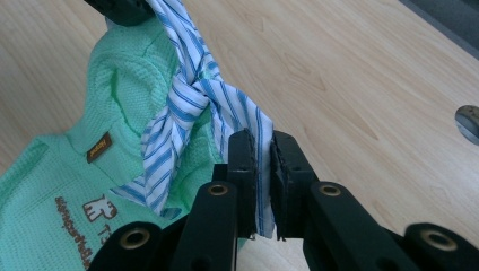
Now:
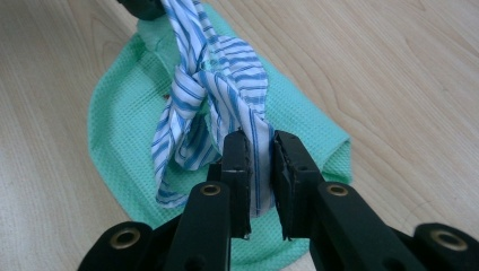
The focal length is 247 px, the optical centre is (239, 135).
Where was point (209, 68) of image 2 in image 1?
moved
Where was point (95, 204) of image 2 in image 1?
out of view
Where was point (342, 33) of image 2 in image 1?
hidden
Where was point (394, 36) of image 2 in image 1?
[293, 126]
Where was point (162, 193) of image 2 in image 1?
moved
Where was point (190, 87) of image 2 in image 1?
moved
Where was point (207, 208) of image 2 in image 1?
on the gripper
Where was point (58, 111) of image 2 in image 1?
out of view
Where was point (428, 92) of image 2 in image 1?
hidden
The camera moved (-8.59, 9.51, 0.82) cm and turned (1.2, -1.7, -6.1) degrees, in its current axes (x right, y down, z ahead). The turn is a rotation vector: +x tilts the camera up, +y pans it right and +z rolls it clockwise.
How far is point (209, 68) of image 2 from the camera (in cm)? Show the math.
Same point in image 1: it moved, so can't triangulate
Depth by eye: about 10.0 cm
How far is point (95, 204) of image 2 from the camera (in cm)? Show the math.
Same point in image 1: out of view, so can't triangulate
Depth by eye: about 14.7 cm
